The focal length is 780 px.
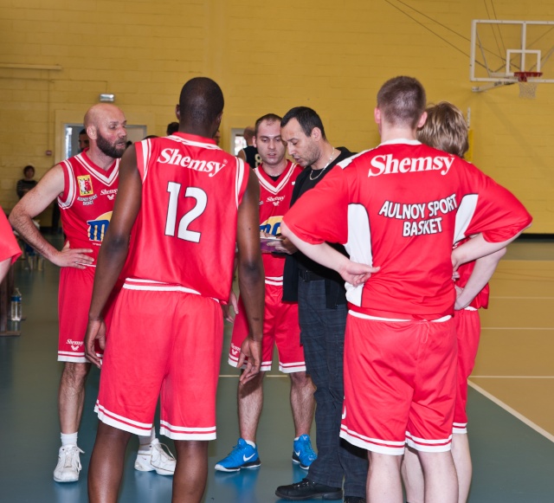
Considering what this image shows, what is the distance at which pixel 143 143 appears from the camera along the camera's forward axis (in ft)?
9.64

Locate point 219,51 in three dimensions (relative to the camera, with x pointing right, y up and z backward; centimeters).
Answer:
(-132, 460, -1786)

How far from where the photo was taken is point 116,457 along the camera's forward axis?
2.98 metres

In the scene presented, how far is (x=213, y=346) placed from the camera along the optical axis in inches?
119

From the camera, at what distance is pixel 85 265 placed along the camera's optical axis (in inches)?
168

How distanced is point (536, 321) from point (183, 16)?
462 inches

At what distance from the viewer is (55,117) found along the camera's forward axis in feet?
58.5

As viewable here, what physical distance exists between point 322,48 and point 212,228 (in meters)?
15.9

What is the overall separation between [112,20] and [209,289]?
15.9 metres

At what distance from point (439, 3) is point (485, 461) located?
51.9 feet

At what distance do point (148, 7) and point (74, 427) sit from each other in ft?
49.0

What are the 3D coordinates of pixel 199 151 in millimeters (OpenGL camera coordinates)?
(-302, 391, -3021)

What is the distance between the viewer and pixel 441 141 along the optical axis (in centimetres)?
330

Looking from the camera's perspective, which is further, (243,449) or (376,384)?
(243,449)

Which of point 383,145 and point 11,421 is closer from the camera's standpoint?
point 383,145

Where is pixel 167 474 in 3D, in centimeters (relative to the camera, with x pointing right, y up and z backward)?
(-61, -124, -432)

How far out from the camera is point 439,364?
2869mm

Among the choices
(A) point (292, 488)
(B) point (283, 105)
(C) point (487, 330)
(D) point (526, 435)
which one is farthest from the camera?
(B) point (283, 105)

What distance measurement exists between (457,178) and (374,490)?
1.18 metres

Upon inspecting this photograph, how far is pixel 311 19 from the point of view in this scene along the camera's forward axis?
1805 cm

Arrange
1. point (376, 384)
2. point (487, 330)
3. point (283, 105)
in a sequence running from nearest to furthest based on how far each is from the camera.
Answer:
point (376, 384) → point (487, 330) → point (283, 105)

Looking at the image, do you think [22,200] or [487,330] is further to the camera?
[487,330]

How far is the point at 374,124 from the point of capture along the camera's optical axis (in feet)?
59.6
